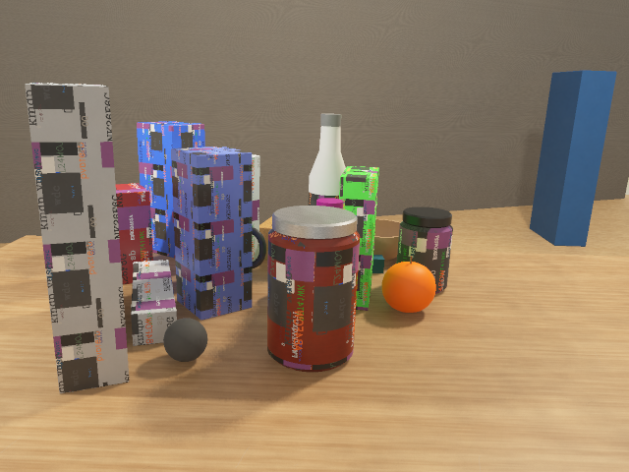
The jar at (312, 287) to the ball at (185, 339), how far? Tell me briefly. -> Close to 13.3cm.
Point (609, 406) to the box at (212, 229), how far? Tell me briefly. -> Close to 43.1cm.
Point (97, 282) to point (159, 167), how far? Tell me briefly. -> Close to 38.9cm.
